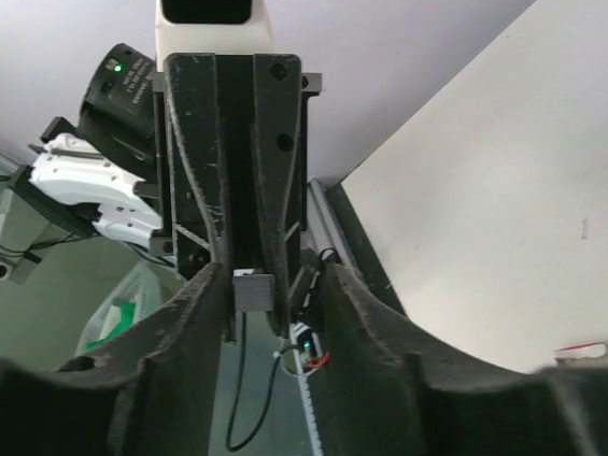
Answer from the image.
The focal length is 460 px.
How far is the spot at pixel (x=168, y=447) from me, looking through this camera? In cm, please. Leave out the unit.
6.9
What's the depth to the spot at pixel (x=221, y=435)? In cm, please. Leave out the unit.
65.1
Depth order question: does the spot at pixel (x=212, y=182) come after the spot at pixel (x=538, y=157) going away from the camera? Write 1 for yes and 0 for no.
0
